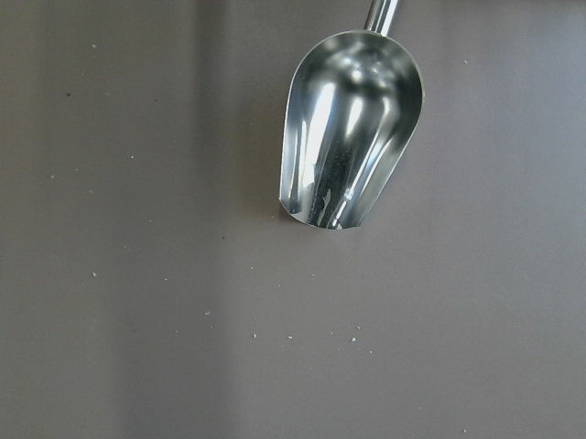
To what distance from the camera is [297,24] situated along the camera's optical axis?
13.34 inches

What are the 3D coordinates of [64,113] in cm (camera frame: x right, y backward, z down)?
(-18.2, -33.5, -8.3)

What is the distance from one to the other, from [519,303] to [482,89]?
178 mm

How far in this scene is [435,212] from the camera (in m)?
0.34

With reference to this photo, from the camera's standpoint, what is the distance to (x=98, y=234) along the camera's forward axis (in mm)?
338

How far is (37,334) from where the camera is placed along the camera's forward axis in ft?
1.11

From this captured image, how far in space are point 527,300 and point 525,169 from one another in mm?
107

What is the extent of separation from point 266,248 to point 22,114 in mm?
221

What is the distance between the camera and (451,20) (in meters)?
0.34

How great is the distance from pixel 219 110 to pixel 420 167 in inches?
6.64

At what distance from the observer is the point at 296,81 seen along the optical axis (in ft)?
0.99

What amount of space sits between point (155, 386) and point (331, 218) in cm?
19.6

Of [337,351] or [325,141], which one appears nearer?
[325,141]

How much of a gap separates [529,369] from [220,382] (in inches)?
10.00

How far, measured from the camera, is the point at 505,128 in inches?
13.56

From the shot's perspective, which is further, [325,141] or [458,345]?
[458,345]

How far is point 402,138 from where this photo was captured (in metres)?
0.31

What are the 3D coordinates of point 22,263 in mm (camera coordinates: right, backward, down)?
(-216, -336, 36)

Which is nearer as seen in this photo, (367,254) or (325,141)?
(325,141)

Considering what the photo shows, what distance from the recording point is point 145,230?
0.34 meters

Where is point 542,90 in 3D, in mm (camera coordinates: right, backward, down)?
(203, -345, -105)
